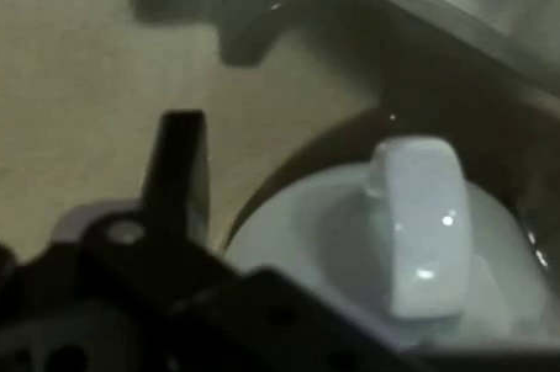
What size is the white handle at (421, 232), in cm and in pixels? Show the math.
True size ≈ 3.0 cm
Edges: (409, 137), (432, 318)
Size in pixels = √((432 − 409)² + (318 − 137)²) = 182 px
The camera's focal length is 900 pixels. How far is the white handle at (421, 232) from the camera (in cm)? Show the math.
Distance from the camera = focal length × true size / size in pixels = 900 × 3.0 / 182 = 14.8 cm
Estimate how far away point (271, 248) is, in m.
0.194
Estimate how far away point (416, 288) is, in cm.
14.5
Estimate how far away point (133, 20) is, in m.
0.191
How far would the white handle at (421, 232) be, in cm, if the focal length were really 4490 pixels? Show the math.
Distance from the camera = focal length × true size / size in pixels = 4490 × 3.0 / 182 = 74.0 cm
